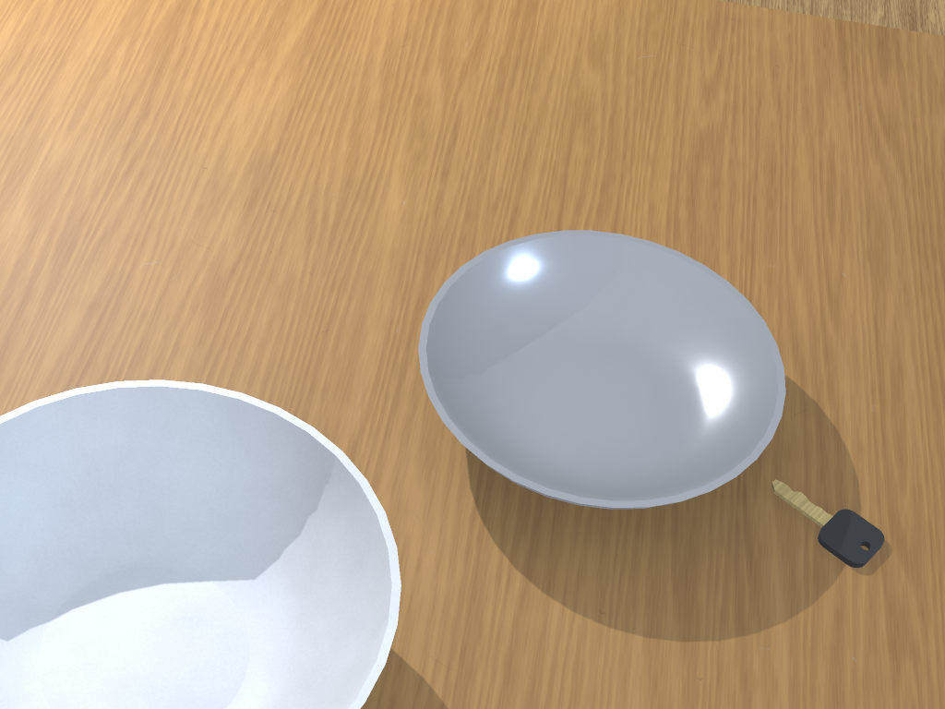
Question: Roughly how far is the key at pixel (837, 528) from the bowl at pixel (602, 369) in the actual scene? Use a full sentence.
Answer: The straight-line distance between the key at pixel (837, 528) and the bowl at pixel (602, 369) is 11.1 cm.

Question: How far from the surface at (644, 503) is the surface at (607, 655)? Use a full sentence.
Answer: In the real scene, the surface at (607, 655) and the surface at (644, 503) are separated by 5.5 cm, point to point.

Question: Does the bowl at pixel (602, 369) appear closer to the camera than the surface at (543, 690) in this picture? (yes/no)
Answer: No.

